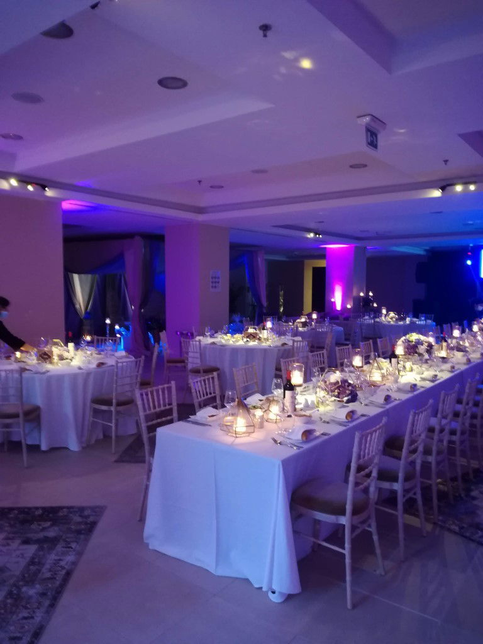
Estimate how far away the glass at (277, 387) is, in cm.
361.2
